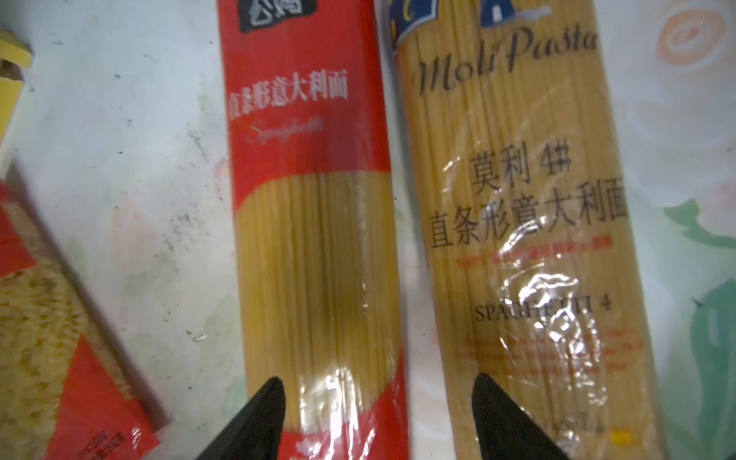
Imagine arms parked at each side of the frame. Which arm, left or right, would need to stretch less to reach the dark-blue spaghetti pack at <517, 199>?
right
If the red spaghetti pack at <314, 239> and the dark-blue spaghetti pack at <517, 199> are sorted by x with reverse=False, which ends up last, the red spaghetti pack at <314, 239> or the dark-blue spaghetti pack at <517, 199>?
the dark-blue spaghetti pack
